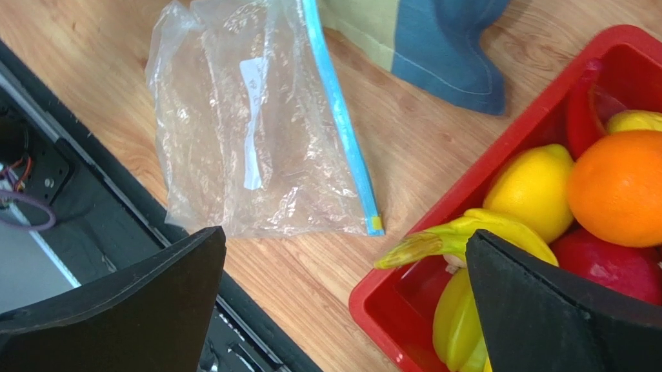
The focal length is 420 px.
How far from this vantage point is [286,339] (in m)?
0.449

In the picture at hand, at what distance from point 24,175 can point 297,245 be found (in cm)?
40.2

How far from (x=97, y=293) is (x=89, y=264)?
0.514 metres

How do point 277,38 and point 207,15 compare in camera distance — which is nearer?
point 277,38

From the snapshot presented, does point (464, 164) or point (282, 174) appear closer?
point (464, 164)

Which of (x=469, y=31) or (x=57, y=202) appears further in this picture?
(x=57, y=202)

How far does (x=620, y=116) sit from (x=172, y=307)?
12.91 inches

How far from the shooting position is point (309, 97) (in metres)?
0.376

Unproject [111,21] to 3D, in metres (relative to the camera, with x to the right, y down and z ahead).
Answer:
(-0.276, -0.207, 0.531)

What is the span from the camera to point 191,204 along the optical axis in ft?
1.590

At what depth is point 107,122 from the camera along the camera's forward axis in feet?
1.741

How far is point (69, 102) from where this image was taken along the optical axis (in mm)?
554

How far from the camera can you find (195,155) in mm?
473

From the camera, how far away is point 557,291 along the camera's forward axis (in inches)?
3.37

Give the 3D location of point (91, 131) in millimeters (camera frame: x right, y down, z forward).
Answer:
(-306, -70, 540)

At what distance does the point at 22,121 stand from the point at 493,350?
652mm

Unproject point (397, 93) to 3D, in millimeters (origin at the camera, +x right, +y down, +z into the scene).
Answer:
(65, -90, 404)

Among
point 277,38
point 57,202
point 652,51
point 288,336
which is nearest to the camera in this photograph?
point 652,51

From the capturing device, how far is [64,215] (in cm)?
54.8

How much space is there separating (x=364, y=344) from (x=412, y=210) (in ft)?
0.467

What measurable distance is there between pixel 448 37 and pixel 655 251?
21.4 centimetres

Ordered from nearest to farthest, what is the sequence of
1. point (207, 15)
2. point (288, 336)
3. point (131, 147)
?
1. point (207, 15)
2. point (288, 336)
3. point (131, 147)

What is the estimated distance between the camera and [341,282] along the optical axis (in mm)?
421
